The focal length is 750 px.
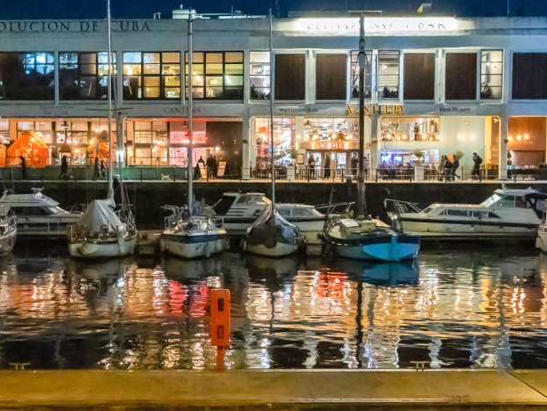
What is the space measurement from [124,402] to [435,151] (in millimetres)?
46561

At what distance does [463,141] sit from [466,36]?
7423 millimetres

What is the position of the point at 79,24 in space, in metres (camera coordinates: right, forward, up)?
(-13.67, 52.76, 12.73)

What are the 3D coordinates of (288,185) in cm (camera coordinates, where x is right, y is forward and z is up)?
(82, 4204, 112)

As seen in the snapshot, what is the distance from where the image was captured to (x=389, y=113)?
168ft

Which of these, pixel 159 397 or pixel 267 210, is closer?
pixel 159 397

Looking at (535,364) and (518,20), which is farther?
(518,20)

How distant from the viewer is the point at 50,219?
36.8 m

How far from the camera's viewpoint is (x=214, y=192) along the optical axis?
4203 centimetres

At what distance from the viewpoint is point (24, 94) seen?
53.5 metres

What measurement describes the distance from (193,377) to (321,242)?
2274 centimetres

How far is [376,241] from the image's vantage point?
98.8ft

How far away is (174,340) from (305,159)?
118ft

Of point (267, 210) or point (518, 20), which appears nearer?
point (267, 210)

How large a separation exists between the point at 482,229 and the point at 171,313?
66.4 ft

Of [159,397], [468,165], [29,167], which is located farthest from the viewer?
[468,165]

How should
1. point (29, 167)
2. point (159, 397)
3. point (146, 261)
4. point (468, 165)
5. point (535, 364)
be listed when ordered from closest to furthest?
point (159, 397), point (535, 364), point (146, 261), point (29, 167), point (468, 165)

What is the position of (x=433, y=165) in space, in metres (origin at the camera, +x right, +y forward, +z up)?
(10.08, 47.10, 2.49)

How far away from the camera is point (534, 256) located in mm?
32938

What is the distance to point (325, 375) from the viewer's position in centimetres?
1103

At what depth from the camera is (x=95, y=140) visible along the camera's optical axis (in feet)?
178

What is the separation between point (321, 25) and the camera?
51265 mm

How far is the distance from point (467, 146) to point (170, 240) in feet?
96.2
